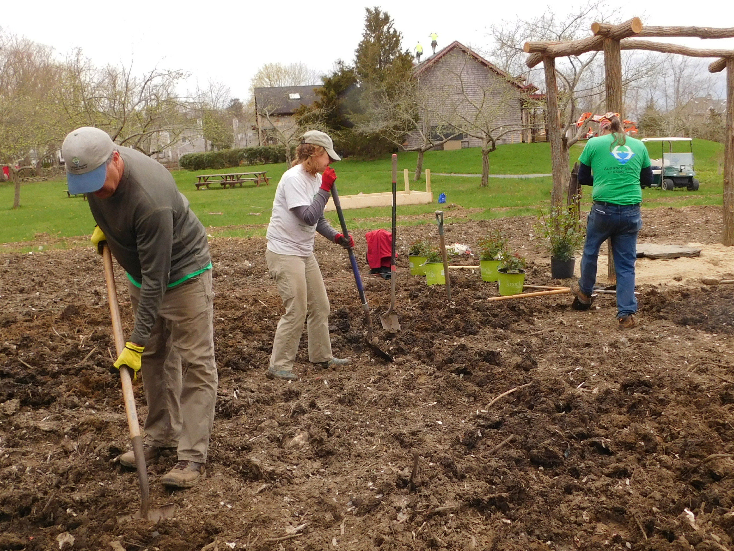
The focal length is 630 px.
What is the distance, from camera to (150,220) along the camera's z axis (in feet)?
9.83

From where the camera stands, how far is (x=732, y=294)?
641 centimetres

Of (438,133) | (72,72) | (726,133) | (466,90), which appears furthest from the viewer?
(466,90)

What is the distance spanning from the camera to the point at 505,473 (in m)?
3.32

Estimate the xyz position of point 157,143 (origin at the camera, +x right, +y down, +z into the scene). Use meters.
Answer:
(-12.01, -7.57, 36.09)

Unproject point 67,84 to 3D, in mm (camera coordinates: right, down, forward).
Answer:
(-10215, -6501, 21453)

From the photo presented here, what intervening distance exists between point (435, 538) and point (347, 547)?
0.40m

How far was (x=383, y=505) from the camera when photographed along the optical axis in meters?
3.10

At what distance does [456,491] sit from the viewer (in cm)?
318

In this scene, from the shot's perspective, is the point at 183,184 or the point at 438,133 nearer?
the point at 438,133

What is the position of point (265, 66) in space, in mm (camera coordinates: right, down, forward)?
(-11183, -23013, 69312)

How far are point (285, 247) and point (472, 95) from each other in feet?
100

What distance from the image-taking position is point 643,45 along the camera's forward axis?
7781mm

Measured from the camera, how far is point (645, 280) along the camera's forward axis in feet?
24.6

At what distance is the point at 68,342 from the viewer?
587 cm

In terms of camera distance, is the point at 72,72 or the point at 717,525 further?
the point at 72,72

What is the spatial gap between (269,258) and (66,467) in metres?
2.01

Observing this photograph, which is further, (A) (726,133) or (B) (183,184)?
(B) (183,184)

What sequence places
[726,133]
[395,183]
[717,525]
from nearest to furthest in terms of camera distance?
[717,525], [395,183], [726,133]

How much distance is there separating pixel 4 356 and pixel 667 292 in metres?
6.45

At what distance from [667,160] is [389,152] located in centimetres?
2266

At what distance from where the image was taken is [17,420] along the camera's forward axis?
166 inches

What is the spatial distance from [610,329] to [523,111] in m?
27.2
